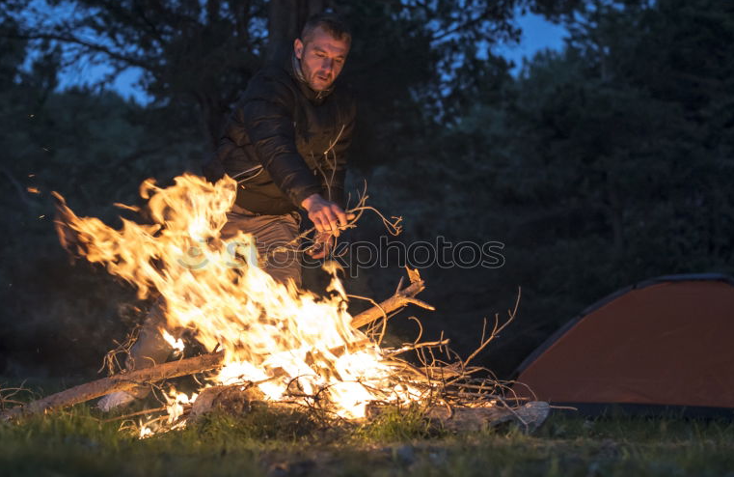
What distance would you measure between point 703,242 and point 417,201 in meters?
8.42

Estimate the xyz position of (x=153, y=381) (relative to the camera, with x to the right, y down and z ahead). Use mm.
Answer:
(-1399, 940, 5367)

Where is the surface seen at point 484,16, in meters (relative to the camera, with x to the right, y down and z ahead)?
(1.87, -3.52, 13.31)

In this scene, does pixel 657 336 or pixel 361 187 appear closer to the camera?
pixel 657 336

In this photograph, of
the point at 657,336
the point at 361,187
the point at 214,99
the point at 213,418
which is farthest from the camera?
the point at 361,187

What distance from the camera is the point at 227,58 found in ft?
37.5

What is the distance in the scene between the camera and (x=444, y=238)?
18.5 meters

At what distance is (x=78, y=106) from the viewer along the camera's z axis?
21.1 m

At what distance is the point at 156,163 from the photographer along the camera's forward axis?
1814cm

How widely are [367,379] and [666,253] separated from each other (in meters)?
10.9

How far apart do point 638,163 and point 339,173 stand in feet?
38.9

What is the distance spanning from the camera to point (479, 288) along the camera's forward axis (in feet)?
58.9

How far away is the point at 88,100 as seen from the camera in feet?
88.9

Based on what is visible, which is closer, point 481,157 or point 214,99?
point 214,99

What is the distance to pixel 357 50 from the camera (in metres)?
12.5

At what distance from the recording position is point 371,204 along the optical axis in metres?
22.8

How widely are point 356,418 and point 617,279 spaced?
10.1m

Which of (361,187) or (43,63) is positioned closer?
(43,63)

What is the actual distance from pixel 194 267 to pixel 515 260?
12.7m

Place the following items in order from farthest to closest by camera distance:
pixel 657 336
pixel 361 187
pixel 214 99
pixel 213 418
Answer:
pixel 361 187 > pixel 214 99 > pixel 657 336 > pixel 213 418

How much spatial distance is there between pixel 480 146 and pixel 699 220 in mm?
4726

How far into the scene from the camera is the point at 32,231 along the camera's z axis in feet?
60.4

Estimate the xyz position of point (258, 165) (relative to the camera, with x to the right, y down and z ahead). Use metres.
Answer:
(-0.72, -0.48, 5.46)
